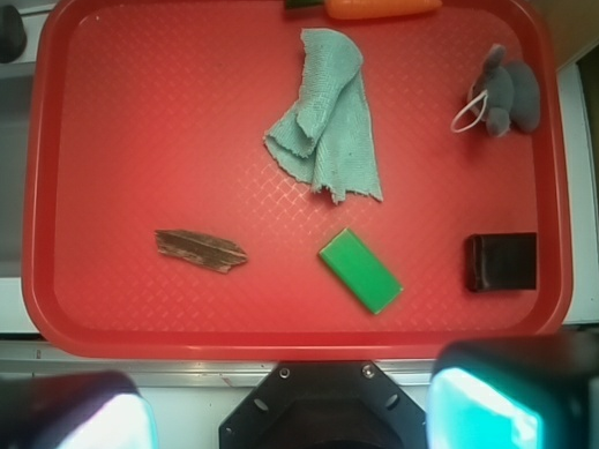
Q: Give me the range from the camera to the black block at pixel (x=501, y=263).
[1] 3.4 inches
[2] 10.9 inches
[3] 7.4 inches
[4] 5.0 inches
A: [2] 10.9 inches
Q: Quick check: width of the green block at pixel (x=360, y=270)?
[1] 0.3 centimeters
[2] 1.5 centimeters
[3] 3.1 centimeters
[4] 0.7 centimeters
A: [3] 3.1 centimeters
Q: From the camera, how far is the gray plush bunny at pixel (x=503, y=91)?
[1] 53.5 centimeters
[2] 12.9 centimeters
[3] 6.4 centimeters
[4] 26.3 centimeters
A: [4] 26.3 centimeters
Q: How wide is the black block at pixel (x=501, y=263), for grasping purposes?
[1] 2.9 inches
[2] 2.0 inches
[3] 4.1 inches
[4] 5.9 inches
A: [2] 2.0 inches
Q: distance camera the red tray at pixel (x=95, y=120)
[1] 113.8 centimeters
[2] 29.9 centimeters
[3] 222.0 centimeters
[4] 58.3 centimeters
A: [2] 29.9 centimeters
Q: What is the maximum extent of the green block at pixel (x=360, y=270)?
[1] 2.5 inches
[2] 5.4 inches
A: [1] 2.5 inches
